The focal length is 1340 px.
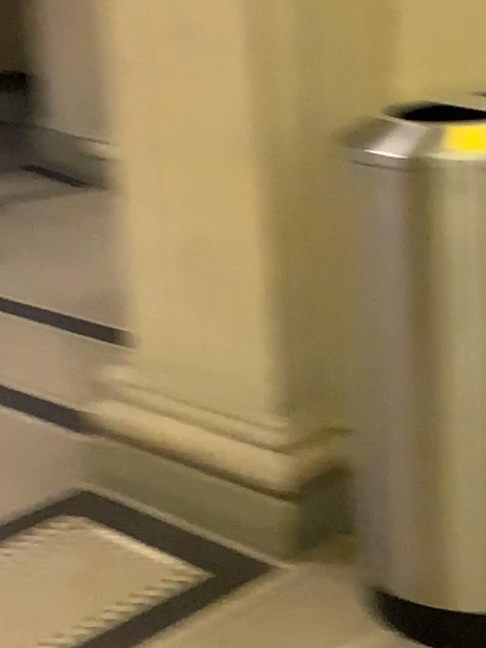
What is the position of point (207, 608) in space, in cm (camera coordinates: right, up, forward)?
(-7, -58, 281)

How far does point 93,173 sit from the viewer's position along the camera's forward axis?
3.24 metres

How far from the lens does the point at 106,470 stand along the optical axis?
134 inches

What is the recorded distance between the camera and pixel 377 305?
242cm

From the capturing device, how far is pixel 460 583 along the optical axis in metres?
2.58

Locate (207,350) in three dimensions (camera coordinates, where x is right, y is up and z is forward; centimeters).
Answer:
(-8, -6, 311)

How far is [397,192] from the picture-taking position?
235 cm

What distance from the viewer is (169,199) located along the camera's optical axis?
3.02 m

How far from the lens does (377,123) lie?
8.09 ft

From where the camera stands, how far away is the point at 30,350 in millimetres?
4277

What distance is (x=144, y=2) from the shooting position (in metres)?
2.90
